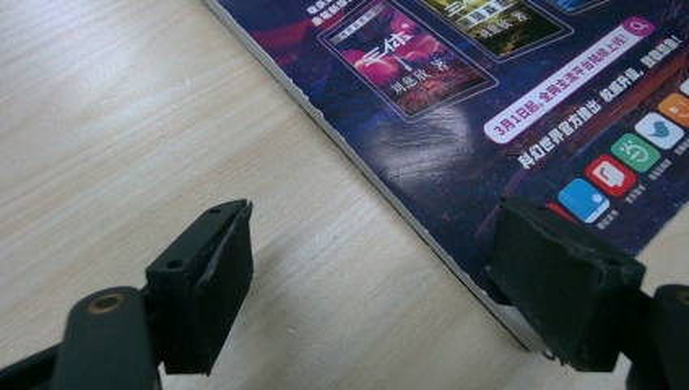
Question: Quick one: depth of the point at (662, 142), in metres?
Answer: 0.124 metres

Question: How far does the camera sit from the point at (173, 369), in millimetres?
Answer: 69 millimetres

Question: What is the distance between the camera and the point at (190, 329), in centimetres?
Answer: 6.5 centimetres

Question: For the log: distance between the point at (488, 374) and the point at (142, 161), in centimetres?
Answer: 13.5 centimetres

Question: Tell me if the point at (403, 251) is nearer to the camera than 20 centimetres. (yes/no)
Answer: yes

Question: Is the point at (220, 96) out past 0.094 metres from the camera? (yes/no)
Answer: yes

